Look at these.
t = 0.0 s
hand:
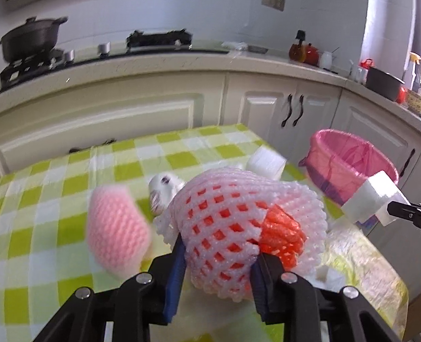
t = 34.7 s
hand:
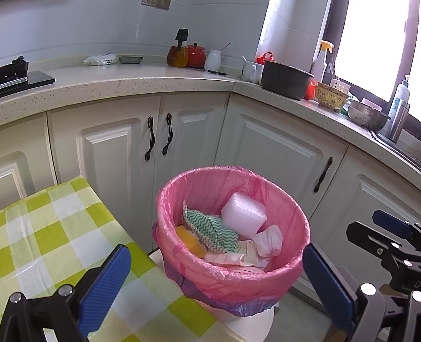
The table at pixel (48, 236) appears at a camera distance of 25.3 cm.
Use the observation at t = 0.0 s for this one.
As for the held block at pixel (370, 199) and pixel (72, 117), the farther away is pixel (72, 117).
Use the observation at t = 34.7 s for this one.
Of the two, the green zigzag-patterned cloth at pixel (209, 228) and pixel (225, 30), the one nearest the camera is the green zigzag-patterned cloth at pixel (209, 228).
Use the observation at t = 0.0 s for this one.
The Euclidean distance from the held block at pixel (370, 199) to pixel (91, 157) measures 50.7 cm.
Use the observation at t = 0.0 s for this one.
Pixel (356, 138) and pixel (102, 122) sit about 66.8 cm from each other.
